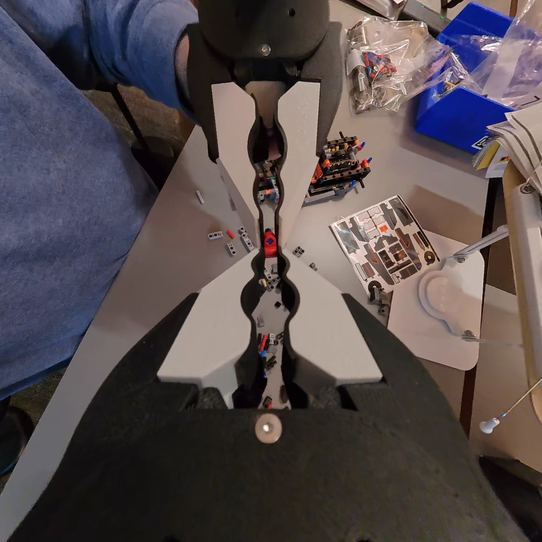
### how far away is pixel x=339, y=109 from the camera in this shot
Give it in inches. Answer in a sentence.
The distance between the lens and pixel x=339, y=109 is 18.0 inches.

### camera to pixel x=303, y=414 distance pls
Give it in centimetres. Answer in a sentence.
In camera coordinates, pixel x=303, y=414 has a depth of 5.2 centimetres.

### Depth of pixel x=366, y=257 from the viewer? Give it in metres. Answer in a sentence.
Pixel x=366, y=257 appears at a camera distance of 0.400 metres.

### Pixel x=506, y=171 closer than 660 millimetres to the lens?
Yes

